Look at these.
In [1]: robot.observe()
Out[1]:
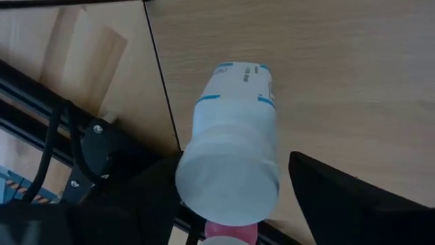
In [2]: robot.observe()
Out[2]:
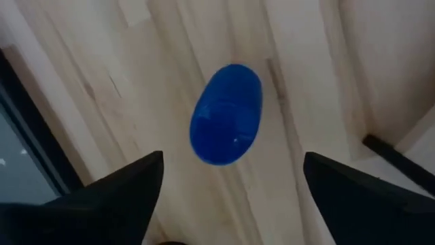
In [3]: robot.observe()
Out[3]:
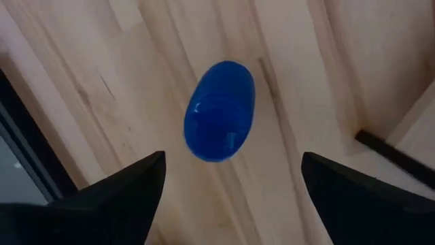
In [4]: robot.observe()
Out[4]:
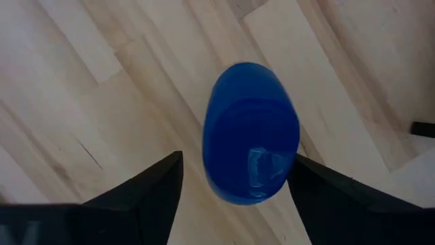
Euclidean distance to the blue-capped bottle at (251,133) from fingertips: 3 centimetres.
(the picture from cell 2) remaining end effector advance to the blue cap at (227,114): 2 centimetres.
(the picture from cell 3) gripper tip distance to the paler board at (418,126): 15 centimetres.
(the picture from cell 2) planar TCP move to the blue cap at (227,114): Left by 1 centimetre, then up by 2 centimetres.
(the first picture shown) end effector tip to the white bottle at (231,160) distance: 3 centimetres.
